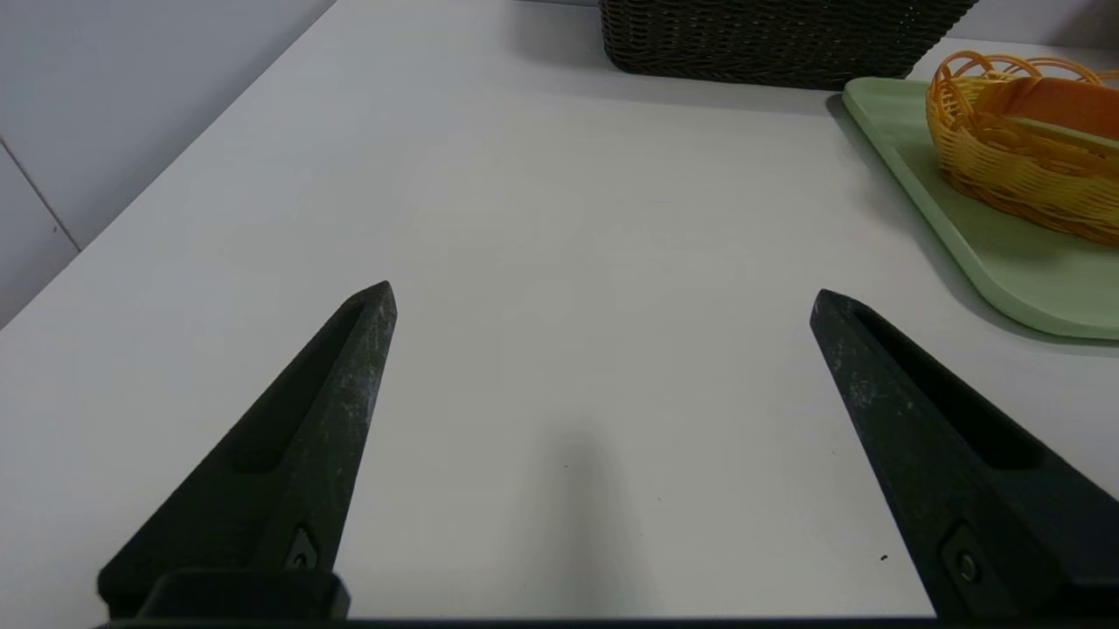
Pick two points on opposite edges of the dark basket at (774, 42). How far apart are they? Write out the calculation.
Physical size ≈ 23.6 cm
Edges: (605, 44), (933, 44)
Apparent size = 933 − 605 = 328 px
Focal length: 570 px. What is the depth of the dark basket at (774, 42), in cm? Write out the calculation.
Distance from the camera = focal length × physical size ÷ apparent size = 570 × 23.6 ÷ 328 = 41.0 cm
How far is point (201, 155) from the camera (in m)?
0.32
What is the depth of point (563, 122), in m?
0.37
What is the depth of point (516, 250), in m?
0.28
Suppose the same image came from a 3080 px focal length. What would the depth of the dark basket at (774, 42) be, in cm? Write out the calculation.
Distance from the camera = focal length × physical size ÷ apparent size = 3080 × 23.6 ÷ 328 = 221.6 cm
